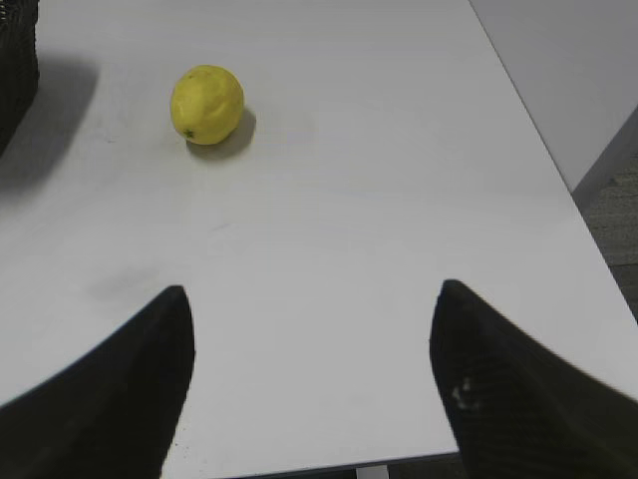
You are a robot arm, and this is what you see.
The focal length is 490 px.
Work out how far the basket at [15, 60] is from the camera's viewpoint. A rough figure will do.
About 40 centimetres

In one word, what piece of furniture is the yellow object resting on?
Table

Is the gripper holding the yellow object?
No, it is not.

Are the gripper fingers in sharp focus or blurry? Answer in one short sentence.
The gripper fingers look blurry.

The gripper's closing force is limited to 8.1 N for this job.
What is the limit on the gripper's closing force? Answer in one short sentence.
The closing force is limited to 8.1 N.

